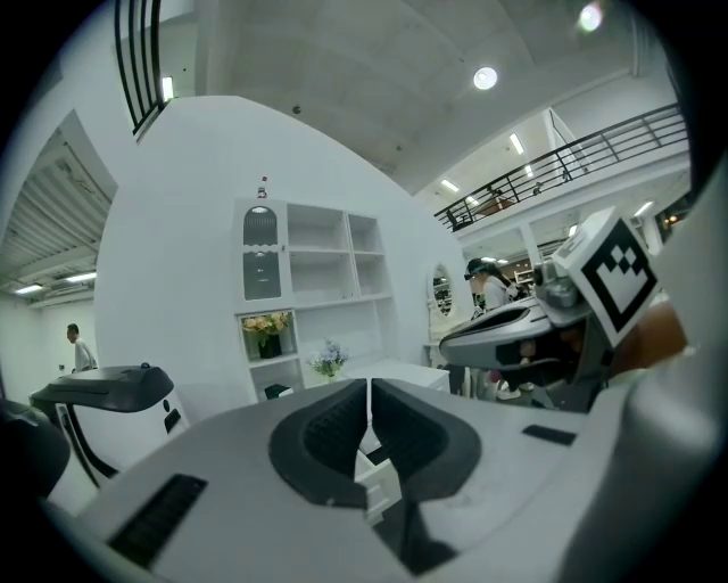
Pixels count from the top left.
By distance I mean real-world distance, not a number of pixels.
Between pixel x=424, y=315 and pixel x=478, y=327, the distance is 165 cm.
Pixel x=286, y=148 is at a depth of 117 cm.
The direct distance between pixel x=373, y=173 and pixel x=449, y=199 works out to 456 cm.
Comparing how far pixel x=449, y=199 and pixel x=478, y=327 are from the camera, the farther is pixel x=449, y=199.
From the camera's viewpoint, the closer of pixel x=373, y=173 and pixel x=456, y=162 is pixel x=373, y=173.
